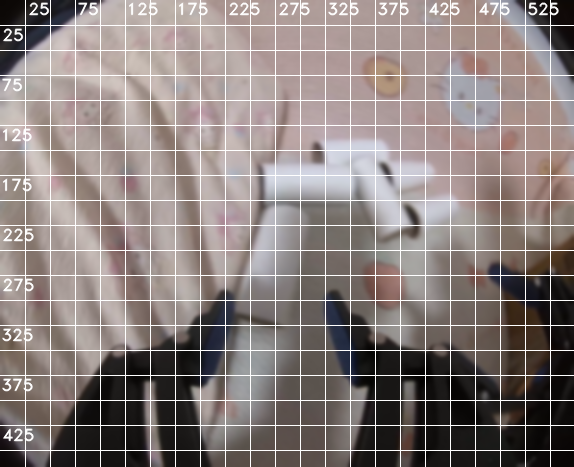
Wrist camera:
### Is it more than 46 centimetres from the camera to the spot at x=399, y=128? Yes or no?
no

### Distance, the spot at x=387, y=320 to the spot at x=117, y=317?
They're about 22.7 centimetres apart.

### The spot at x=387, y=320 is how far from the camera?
About 19.7 centimetres from the camera.

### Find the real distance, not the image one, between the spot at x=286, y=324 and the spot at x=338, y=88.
Somewhere around 29.9 centimetres.

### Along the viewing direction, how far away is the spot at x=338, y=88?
The depth is 24.7 centimetres.

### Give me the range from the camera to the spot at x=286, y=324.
The spot at x=286, y=324 sits about 18.3 centimetres away.

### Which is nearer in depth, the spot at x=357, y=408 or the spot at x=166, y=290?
the spot at x=166, y=290

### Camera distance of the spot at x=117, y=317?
Looks like 8.7 centimetres.

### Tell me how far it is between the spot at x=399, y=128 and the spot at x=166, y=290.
Estimated: 35.5 centimetres.

